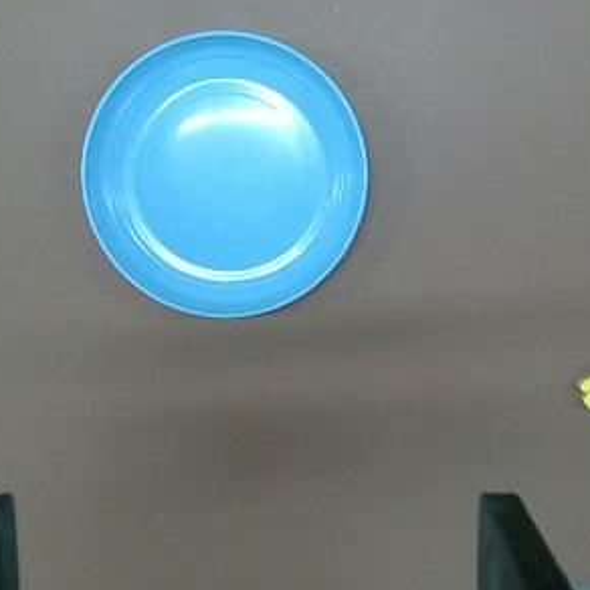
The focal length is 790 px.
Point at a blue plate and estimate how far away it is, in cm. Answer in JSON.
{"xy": [223, 156], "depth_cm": 55.8}
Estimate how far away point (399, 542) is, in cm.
58.3
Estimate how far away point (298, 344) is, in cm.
57.4
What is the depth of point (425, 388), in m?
0.575
